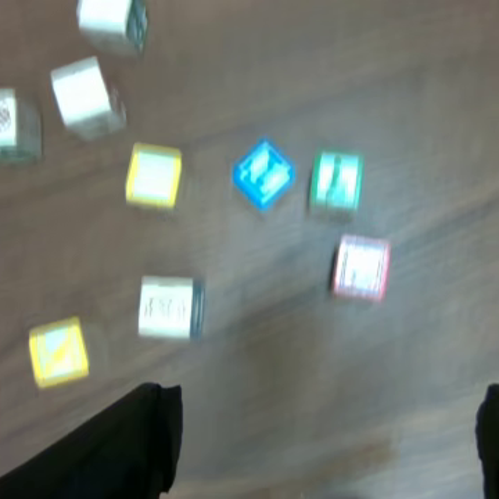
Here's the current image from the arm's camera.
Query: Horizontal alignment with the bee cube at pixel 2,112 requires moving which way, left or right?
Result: left
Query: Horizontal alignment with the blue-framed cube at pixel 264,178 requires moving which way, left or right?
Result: left
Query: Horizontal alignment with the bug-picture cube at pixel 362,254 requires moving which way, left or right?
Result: right
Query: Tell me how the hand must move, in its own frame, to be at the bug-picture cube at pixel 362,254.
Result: right: 2.9 centimeters / down: 4.8 centimeters / forward: 16.9 centimeters
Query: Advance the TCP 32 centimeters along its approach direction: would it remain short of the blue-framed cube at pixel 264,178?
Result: no
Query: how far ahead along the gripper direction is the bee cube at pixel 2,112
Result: 21.3 centimeters
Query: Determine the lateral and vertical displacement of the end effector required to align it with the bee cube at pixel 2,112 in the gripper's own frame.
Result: left: 19.2 centimeters / up: 2.7 centimeters
